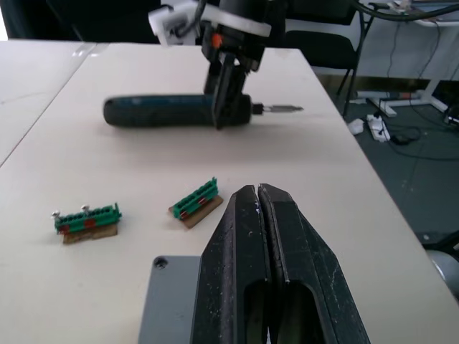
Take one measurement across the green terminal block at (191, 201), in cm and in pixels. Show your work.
Actual size ≈ 4.6 cm
Edges: (173, 215), (216, 185)
Apparent size = √((216 − 173)² + (215 − 185)²) = 52 px
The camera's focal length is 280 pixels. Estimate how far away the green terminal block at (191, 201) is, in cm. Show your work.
Depth = focal length × actual size ÷ apparent size = 280 × 4.6 ÷ 52 = 24.8 cm
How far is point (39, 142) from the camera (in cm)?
31.8
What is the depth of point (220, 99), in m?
0.30
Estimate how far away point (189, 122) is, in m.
0.33
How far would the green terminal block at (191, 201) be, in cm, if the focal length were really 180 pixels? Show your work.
Depth = focal length × actual size ÷ apparent size = 180 × 4.6 ÷ 52 = 15.9 cm
